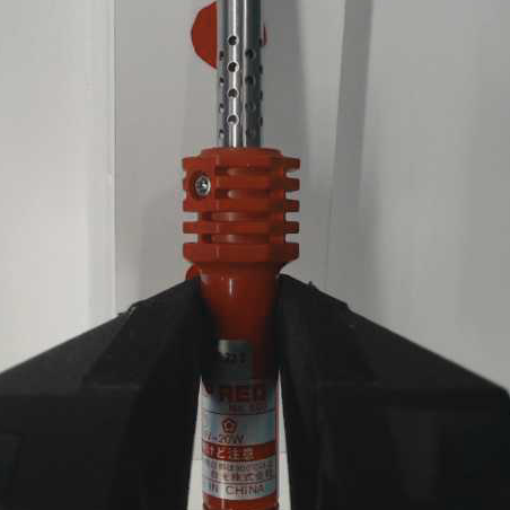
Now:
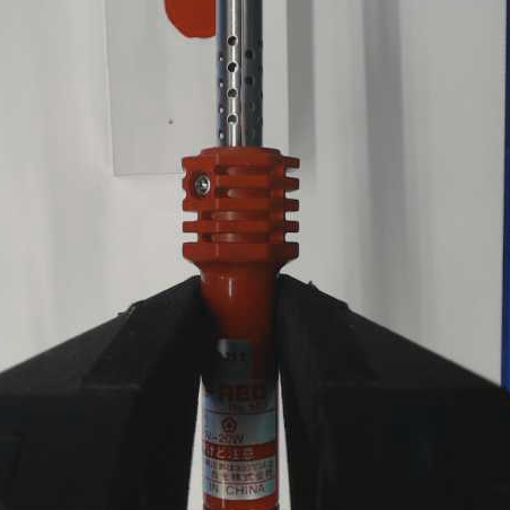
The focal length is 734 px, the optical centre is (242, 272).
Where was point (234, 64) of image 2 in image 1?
moved
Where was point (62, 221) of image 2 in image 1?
hidden
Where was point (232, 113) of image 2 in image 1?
moved
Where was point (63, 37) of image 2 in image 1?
[64, 276]
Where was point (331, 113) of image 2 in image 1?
hidden
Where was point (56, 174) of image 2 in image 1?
hidden
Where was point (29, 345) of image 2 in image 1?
out of view
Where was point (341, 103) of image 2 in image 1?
hidden
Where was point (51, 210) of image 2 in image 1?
hidden
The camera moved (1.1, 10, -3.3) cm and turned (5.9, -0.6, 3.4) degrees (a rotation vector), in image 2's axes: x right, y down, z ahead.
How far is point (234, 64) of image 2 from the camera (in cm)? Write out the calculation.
Match in image 1: it moved, so can't triangulate
Depth ≈ 15.1 cm
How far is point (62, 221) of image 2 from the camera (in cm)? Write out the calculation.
Match in image 1: hidden, so can't triangulate
Depth ≈ 24.1 cm
